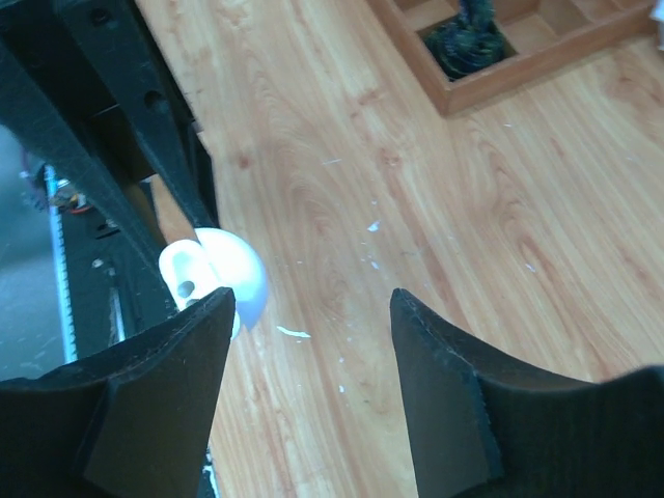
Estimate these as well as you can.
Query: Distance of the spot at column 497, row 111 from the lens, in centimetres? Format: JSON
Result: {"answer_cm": 45.6}
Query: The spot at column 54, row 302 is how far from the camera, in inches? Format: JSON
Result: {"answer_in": 17.6}
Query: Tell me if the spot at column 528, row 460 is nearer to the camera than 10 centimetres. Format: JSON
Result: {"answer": true}
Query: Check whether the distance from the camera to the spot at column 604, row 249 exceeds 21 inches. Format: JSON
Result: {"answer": false}
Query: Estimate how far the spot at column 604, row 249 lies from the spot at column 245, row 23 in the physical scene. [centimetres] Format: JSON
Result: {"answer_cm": 52.0}
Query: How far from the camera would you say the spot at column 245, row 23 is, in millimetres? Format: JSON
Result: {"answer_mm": 552}
